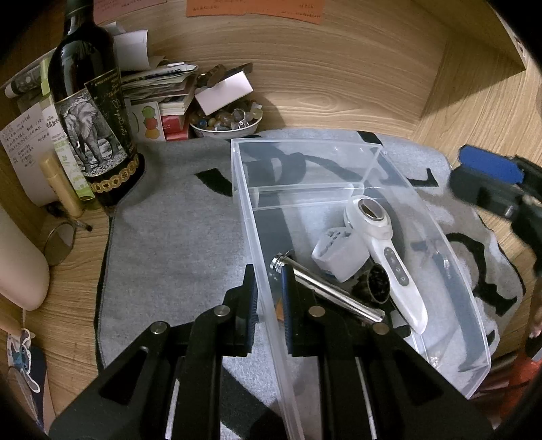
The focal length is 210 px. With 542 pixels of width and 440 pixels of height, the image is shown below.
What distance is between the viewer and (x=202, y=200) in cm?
21.5

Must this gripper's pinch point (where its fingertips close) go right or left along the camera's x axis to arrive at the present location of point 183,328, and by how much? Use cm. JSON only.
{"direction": "left", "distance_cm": 3.4}

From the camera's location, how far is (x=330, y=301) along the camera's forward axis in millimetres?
145

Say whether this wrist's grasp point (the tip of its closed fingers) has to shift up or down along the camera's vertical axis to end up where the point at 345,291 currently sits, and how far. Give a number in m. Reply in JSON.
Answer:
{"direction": "down", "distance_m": 0.021}

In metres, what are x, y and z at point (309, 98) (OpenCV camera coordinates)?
(0.072, -0.221, 0.330)

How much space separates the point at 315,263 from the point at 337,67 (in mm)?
336

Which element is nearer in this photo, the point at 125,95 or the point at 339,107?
the point at 125,95

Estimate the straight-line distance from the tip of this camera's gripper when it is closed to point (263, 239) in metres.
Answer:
0.07

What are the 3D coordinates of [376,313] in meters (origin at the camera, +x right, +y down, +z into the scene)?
(0.082, 0.073, 0.133)

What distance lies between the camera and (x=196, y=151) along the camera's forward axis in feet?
0.78

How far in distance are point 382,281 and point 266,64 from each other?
337 millimetres

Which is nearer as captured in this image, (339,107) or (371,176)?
(371,176)

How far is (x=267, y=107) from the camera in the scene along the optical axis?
1.084 feet

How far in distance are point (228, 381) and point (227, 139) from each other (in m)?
0.26

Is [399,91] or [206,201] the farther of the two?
[399,91]

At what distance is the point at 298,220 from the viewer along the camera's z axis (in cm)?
21.5

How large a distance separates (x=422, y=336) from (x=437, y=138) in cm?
44.2

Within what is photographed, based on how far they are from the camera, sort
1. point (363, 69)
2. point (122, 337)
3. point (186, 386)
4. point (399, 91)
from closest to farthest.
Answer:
point (186, 386)
point (122, 337)
point (363, 69)
point (399, 91)

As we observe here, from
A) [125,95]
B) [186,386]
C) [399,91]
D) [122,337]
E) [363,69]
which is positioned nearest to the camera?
[186,386]

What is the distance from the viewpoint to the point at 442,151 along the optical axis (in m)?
0.34

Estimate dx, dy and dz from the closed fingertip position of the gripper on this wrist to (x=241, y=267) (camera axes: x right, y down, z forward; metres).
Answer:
(-0.025, 0.007, 0.048)

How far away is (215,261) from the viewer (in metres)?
0.18

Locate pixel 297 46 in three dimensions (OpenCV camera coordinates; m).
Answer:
(0.044, -0.278, 0.247)

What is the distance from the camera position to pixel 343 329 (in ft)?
0.21

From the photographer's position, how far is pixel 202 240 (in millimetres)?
188

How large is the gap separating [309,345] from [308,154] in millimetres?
164

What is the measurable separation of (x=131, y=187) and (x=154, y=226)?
0.162 feet
